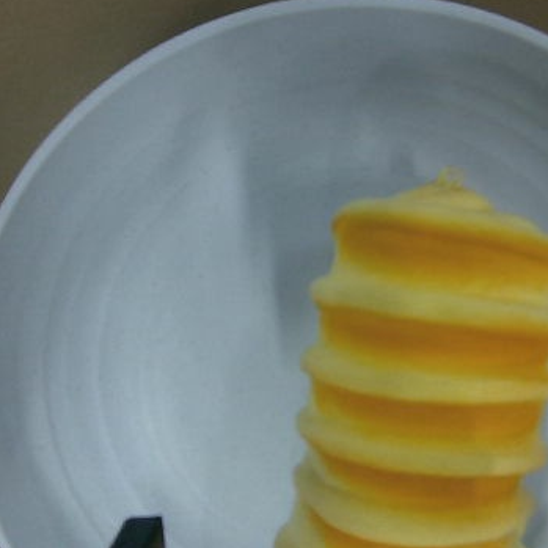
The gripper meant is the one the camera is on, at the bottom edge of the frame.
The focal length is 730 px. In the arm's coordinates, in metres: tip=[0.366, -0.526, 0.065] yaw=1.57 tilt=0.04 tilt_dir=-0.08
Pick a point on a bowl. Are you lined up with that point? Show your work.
Bowl: pixel (138, 319)
Spot straight below the gripper: (381, 524)
Gap right in the picture ≈ -0.066 m
Gap up in the picture ≈ 0.036 m
Picture right, in the arm's axes = (cos(yaw), sin(yaw)) = (cos(1.57), sin(1.57)) = (0.001, 1.000)
Picture up, in the arm's axes = (-sin(yaw), cos(yaw)) = (-1.000, 0.001)
Move = gap right * picture right + gap up * picture up = -0.066 * (0.001, 1.000) + 0.036 * (-1.000, 0.001) = (-0.036, -0.066) m
Target = tip + move = (0.366, -0.526) + (-0.036, -0.066) = (0.330, -0.592) m
Length of the move = sqrt((-0.036)^2 + (-0.066)^2) = 0.075 m
Lined up (within 0.02 m)? 0.075 >= 0.02, so no
